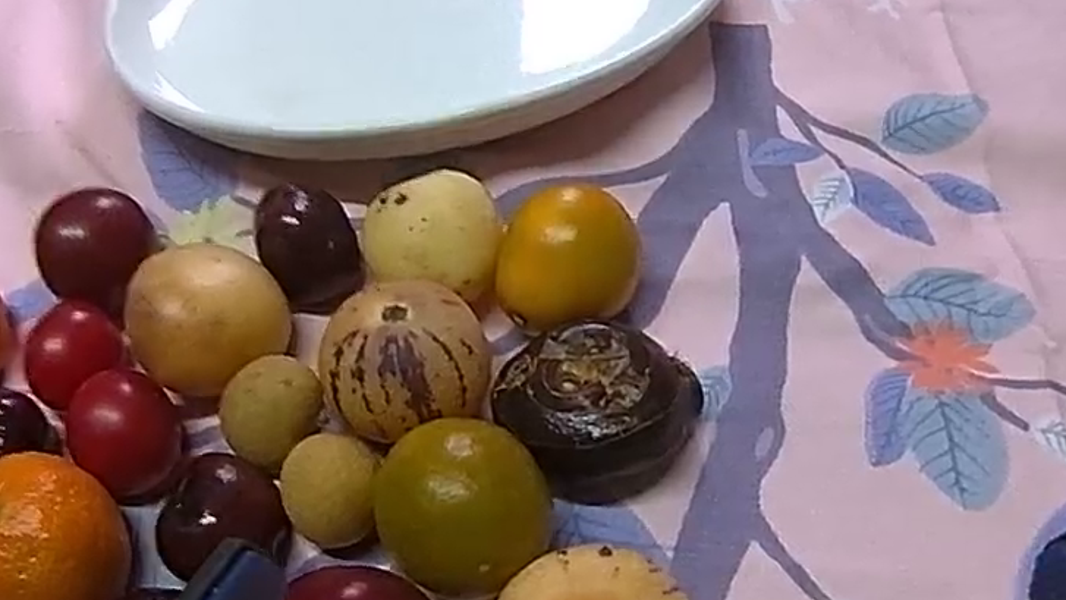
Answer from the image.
The yellow fruit at (569,251) less wide than 0.68 inches?
Answer:
nope
Find the depth of the large yellow-tan fruit at (406,351). In inches, please. A rough figure will do.
Answer:
8
Estimate the distance between the camera and the yellow fruit at (569,251). In inches, please. A rough figure will do.
Answer:
9
The yellow fruit at (569,251) and the large yellow-tan fruit at (406,351): distance? In inches, please. A rough figure will do.
Answer:
2
